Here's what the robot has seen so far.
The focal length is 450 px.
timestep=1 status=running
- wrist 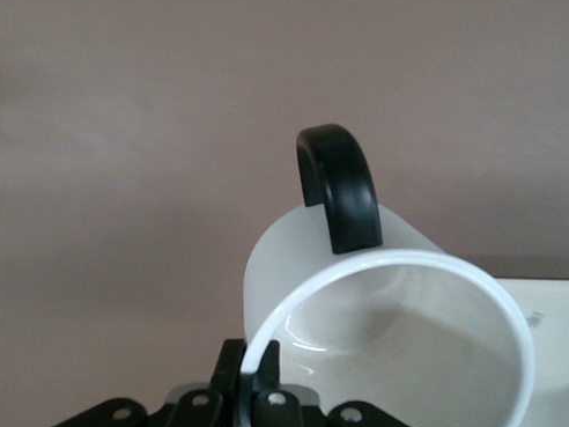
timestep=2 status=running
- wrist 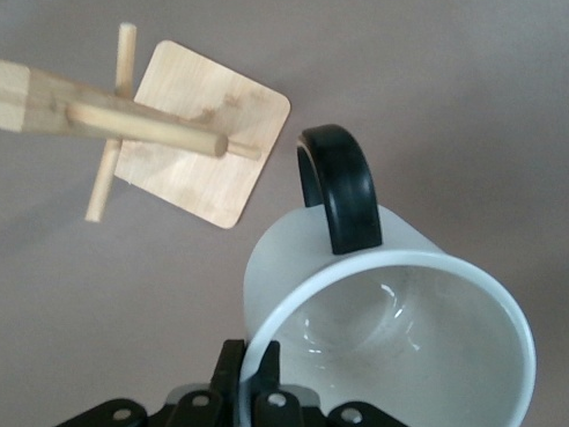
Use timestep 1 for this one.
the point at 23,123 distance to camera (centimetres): 44.8
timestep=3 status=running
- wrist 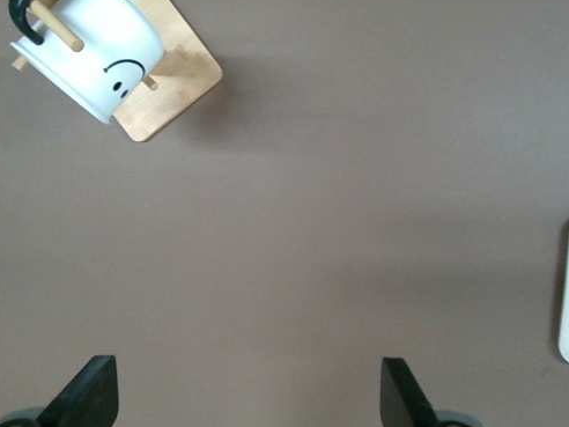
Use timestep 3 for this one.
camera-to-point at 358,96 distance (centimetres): 62.1
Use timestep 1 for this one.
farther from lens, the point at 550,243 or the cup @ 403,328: point at 550,243
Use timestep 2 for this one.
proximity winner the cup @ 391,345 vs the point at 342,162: point at 342,162
